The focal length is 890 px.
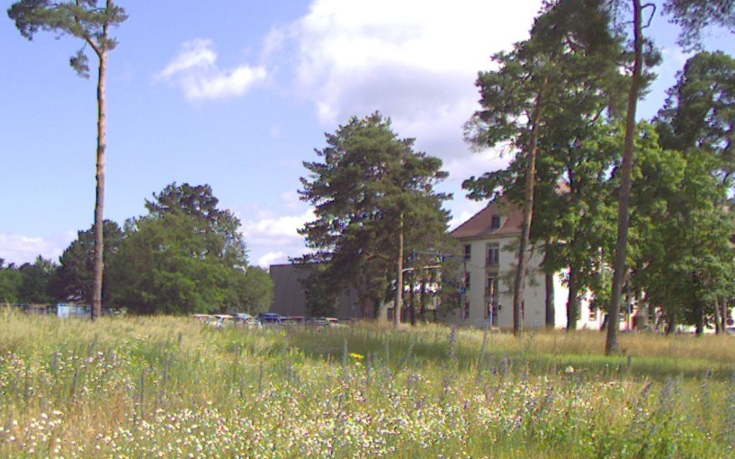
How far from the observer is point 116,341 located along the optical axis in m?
15.2

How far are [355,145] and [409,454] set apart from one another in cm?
5351

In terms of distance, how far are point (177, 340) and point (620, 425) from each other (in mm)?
7169

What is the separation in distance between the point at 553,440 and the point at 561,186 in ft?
176

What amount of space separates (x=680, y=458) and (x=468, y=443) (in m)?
1.84

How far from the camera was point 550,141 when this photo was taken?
64.6 meters

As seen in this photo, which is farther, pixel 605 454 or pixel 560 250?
pixel 560 250

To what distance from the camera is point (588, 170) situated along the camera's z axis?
59626 mm

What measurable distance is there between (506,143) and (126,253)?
32.6 meters

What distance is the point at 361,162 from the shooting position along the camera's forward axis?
2310 inches

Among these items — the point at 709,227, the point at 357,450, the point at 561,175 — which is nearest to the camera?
the point at 357,450

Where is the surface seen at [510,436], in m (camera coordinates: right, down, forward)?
(1.10, 1.57, 7.21)

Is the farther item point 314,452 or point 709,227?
point 709,227

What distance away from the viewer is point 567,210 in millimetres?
59243

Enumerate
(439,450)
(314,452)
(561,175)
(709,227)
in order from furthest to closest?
(561,175) > (709,227) > (439,450) > (314,452)

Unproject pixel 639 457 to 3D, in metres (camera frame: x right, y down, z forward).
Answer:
(2.12, 1.76, 7.45)

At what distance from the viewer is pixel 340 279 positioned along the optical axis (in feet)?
200

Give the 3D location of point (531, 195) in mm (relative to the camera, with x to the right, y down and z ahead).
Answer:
(10106, -1877, 60382)

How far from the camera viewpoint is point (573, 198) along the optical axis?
60178mm

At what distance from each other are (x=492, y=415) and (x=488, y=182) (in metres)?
57.1

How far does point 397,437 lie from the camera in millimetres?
6741

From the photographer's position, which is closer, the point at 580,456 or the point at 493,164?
the point at 580,456

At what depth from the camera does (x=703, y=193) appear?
73.7 metres
